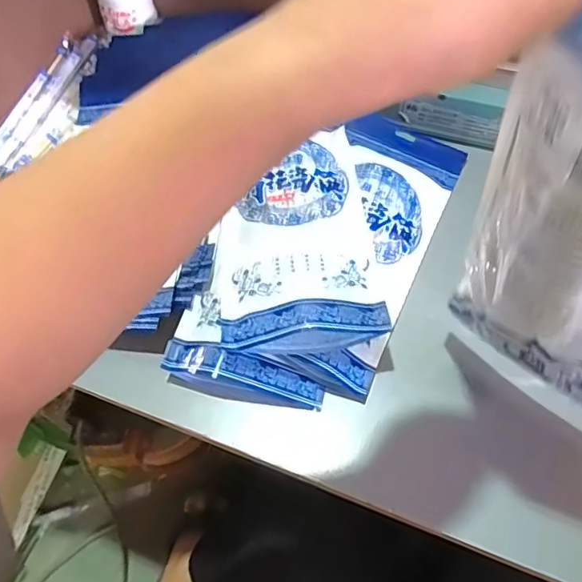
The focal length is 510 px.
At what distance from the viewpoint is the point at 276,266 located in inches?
17.61

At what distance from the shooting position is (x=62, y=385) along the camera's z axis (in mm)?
231

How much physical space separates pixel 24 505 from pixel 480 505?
79.9 centimetres

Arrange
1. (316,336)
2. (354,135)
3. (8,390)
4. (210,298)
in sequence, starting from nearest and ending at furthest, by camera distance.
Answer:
(8,390) < (316,336) < (210,298) < (354,135)

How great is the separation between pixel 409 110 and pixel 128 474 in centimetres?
83.0

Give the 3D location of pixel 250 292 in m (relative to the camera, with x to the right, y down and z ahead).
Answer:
(-0.034, 0.000, 0.445)

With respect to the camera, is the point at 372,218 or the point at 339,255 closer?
the point at 339,255

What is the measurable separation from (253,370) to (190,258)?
0.131 metres

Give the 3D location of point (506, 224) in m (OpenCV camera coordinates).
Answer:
(0.127, -0.040, 0.298)

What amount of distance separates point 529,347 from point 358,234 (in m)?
0.195

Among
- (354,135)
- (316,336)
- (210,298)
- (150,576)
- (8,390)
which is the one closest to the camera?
(8,390)

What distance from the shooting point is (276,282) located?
43.8cm

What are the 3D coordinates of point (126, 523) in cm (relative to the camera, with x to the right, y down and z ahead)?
(-28.5, 40.1, 94.0)

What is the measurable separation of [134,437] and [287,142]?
76.1cm

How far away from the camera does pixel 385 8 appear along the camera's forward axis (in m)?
0.137

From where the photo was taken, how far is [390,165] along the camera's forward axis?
1.827 ft

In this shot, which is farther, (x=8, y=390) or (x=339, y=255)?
(x=339, y=255)

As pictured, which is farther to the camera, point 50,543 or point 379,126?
point 50,543

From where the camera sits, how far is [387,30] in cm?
14.0

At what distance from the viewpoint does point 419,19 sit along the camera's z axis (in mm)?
142

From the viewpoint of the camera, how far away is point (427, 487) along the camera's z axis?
0.486 m

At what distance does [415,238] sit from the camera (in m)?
0.526

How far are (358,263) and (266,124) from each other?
31.5 cm
